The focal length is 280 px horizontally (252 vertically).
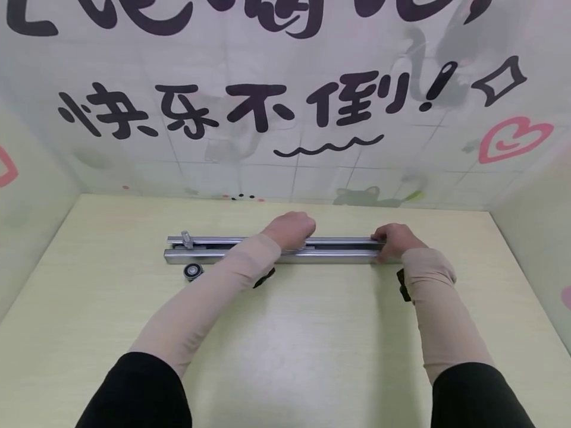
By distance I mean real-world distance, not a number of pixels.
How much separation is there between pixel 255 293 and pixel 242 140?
318 millimetres

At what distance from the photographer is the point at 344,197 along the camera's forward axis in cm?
67.4

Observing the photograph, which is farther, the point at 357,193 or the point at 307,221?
the point at 357,193

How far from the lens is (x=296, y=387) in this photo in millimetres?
449

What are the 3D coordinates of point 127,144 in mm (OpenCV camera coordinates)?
(-297, -143, 523)

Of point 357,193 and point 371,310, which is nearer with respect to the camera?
point 371,310

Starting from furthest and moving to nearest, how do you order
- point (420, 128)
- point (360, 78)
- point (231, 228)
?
point (231, 228)
point (420, 128)
point (360, 78)

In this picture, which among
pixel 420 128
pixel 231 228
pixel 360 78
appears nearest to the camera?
pixel 360 78

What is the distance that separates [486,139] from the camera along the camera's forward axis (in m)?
0.534

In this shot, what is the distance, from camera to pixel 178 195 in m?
0.671

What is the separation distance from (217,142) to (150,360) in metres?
0.398

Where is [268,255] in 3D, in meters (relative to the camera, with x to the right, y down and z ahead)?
(-0.024, 0.063, 0.393)

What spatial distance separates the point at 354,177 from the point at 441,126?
187 millimetres

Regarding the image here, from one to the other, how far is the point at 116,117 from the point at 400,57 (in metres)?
0.455

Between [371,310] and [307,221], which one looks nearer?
[307,221]

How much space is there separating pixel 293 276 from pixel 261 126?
1.055 feet

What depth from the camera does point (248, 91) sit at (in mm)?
434

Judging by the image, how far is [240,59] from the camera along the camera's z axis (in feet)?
1.299

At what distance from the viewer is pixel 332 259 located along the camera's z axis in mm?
599

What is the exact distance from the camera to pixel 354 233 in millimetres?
787

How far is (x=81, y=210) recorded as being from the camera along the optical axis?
0.641 metres

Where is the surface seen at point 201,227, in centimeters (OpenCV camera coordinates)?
(-18.4, 3.2, 61.7)

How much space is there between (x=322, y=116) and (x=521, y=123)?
0.349 m
